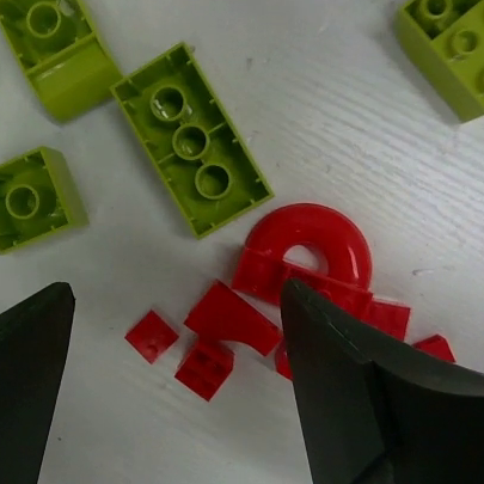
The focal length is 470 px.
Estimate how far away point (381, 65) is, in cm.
17.9
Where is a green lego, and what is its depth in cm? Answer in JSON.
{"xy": [42, 16], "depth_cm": 17.4}
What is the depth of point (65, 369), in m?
0.199
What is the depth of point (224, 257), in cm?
18.9
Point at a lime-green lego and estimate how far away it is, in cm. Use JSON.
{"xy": [467, 31], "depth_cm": 15.5}
